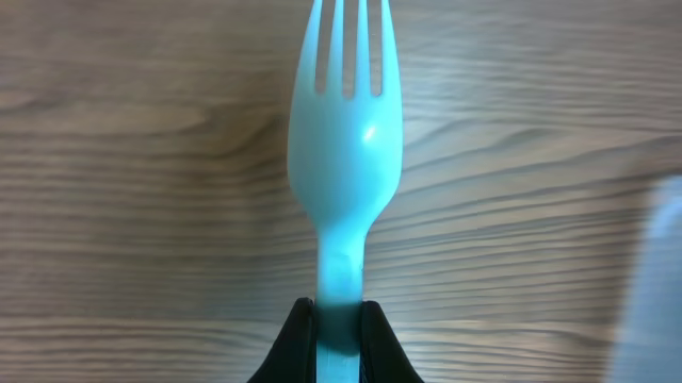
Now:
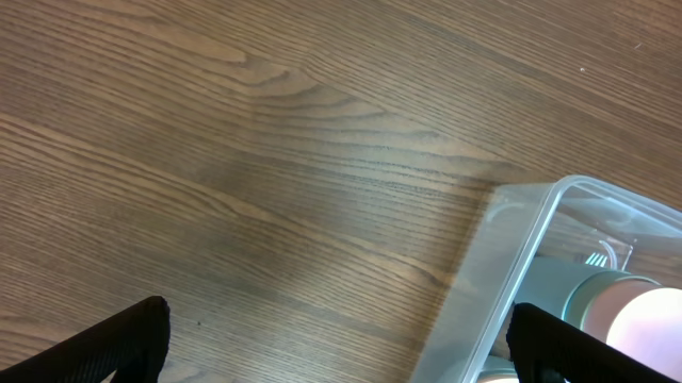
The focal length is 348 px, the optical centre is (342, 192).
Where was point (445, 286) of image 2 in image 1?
[606, 344]
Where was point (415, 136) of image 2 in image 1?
[507, 146]
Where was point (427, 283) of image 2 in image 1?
[577, 347]
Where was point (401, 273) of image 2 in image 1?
[534, 347]
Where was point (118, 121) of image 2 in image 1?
[60, 273]
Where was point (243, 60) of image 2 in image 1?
[202, 119]
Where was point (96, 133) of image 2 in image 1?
[37, 299]
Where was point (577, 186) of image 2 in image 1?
out of view
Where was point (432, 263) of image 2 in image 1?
[577, 319]
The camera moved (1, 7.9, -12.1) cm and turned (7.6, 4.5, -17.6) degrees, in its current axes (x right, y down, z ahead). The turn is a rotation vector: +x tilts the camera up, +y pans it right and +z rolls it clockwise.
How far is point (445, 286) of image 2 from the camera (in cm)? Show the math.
Same point in image 1: (606, 344)
Lens distortion: small
With the camera's turn undone = (606, 344) rotated by (-7.6, -4.5, 17.6) degrees = (519, 466)
Disparity in y = 466 - 286 = 180 px
Pixels from centre = 466 - 192 = 274 px
Depth = (focal length * move down - pixels from centre * move ahead) / disparity = (348 * 7.9 - 274 * (-12.1)) / 180 = (2749.2 - (-3315.4)) / 180 = 6064.6 / 180 = 33.7 cm
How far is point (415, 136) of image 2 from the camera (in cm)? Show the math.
Same point in image 1: (507, 146)
Lens distortion: small
With the camera's turn undone = (507, 146) rotated by (-7.6, -4.5, 17.6) degrees = (474, 239)
Disparity in y = 239 - 136 = 103 px
Pixels from centre = 239 - 192 = 47 px
Depth = (focal length * move down - pixels from centre * move ahead) / disparity = (348 * 7.9 - 47 * (-12.1)) / 103 = (2749.2 - (-568.7)) / 103 = 3317.9 / 103 = 32.2 cm
